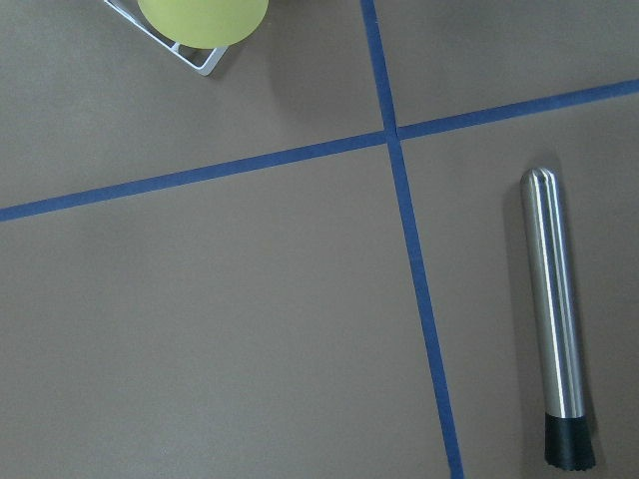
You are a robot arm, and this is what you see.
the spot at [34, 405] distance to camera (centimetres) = 36.5
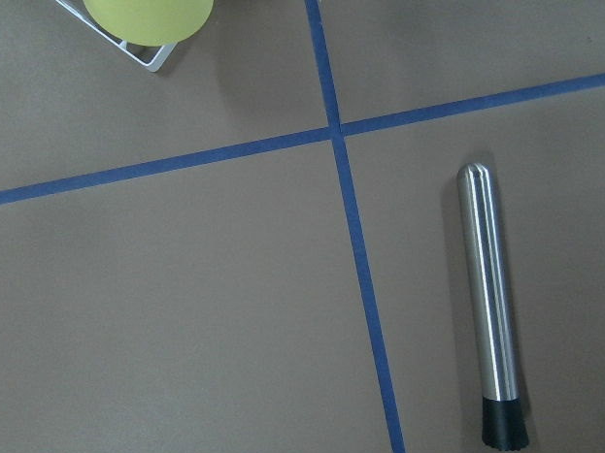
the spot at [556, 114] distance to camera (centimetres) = 34.7
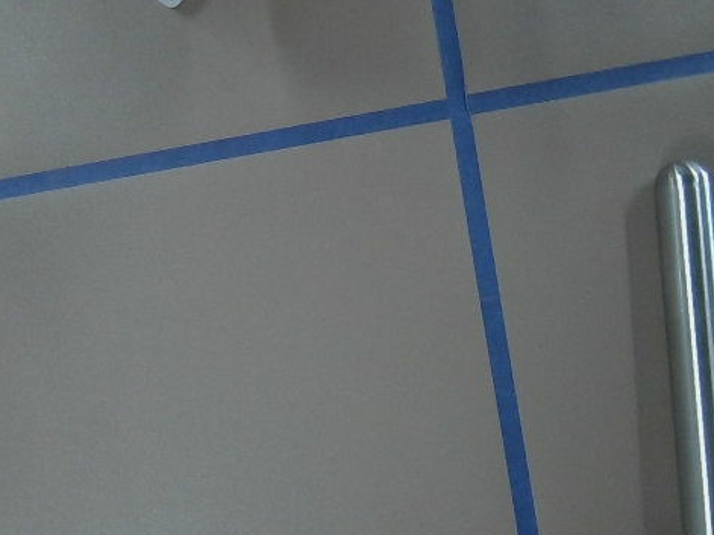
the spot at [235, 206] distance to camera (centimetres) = 34.5
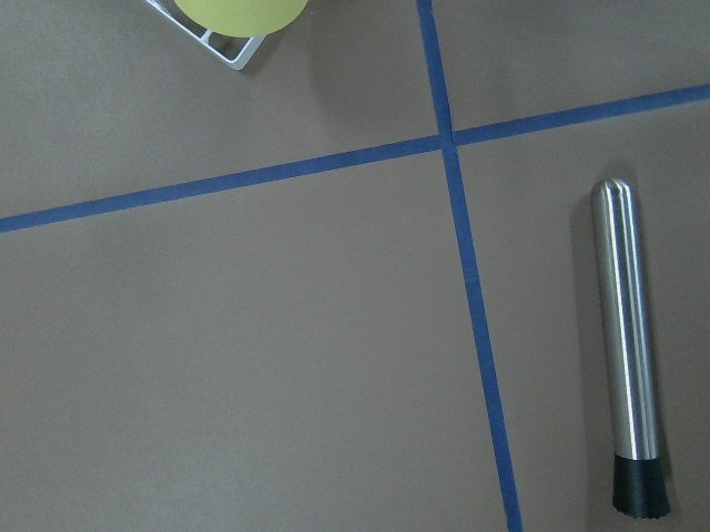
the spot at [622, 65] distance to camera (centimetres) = 33.2
